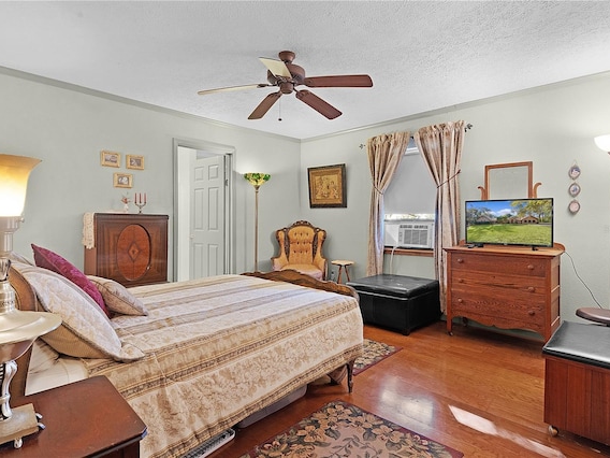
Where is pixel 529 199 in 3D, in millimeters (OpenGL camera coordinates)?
(2244, 294, -3462)

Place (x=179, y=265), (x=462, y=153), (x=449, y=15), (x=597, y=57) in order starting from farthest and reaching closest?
(x=179, y=265)
(x=462, y=153)
(x=597, y=57)
(x=449, y=15)

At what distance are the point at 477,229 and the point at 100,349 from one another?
3668 mm

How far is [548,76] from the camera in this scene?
10.8 ft

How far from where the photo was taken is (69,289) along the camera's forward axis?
1.39m

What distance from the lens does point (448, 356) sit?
10.5 ft

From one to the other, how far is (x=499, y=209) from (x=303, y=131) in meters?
2.97

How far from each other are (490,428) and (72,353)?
89.7 inches

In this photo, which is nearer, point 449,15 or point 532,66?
point 449,15

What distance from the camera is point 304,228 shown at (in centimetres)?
544

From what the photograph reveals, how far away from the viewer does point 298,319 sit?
6.84 feet

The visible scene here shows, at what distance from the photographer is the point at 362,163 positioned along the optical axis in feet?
16.7

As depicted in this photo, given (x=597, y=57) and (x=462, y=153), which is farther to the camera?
(x=462, y=153)

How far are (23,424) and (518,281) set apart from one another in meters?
3.67

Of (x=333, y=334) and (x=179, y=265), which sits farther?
(x=179, y=265)

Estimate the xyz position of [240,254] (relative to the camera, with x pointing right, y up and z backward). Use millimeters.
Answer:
(-971, -377, -5080)

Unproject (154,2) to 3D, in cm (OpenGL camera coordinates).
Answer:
(-94, 140, -211)

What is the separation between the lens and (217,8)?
2.17 m

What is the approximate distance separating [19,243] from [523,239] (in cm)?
490

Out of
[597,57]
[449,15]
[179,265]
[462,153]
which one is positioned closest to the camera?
[449,15]

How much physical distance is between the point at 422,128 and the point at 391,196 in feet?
3.19

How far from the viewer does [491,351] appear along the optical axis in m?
3.33

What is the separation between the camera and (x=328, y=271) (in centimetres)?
550
